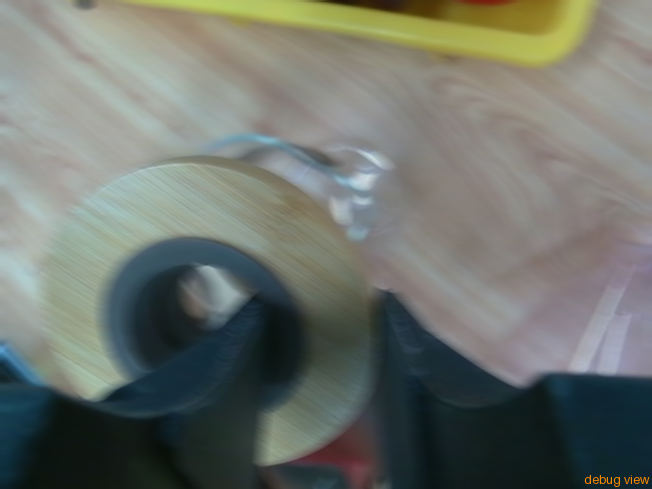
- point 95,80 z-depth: 0.345 metres
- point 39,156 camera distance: 0.370 metres
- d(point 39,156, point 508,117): 0.346 metres
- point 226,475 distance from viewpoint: 0.080 metres
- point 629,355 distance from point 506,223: 0.100 metres
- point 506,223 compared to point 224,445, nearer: Point 224,445
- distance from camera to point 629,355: 0.265 metres
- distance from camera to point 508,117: 0.268 metres
